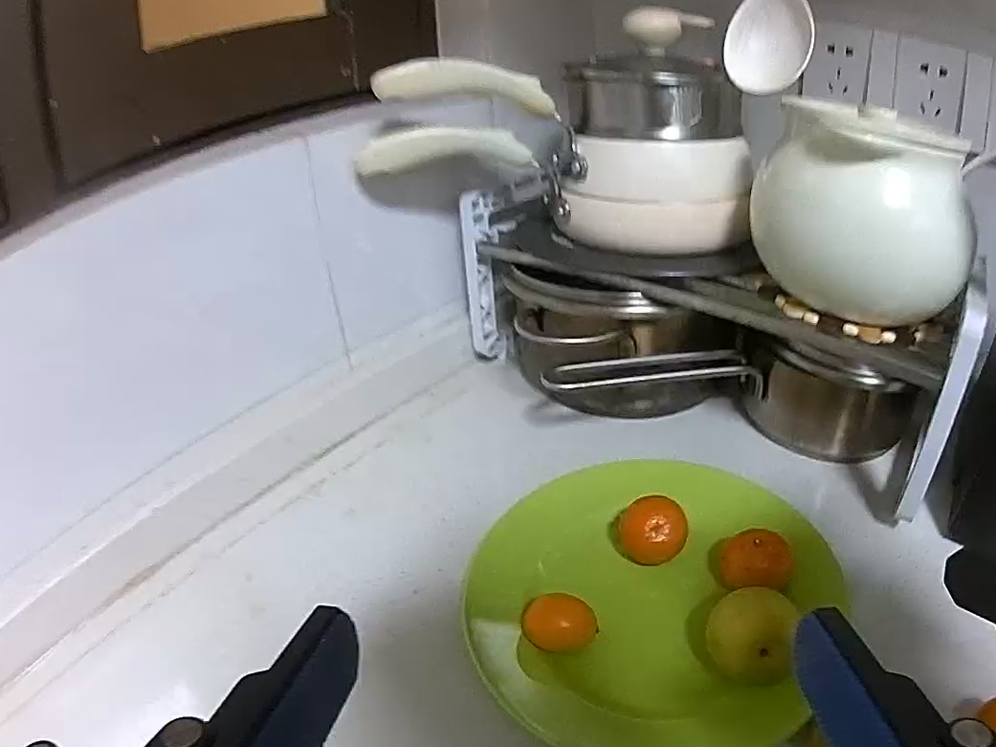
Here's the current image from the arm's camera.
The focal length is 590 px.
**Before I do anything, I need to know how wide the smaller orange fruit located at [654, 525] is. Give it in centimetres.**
4

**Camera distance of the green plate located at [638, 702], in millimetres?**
281

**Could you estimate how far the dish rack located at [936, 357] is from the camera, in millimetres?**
315

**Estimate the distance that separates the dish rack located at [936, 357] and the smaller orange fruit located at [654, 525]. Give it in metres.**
0.21

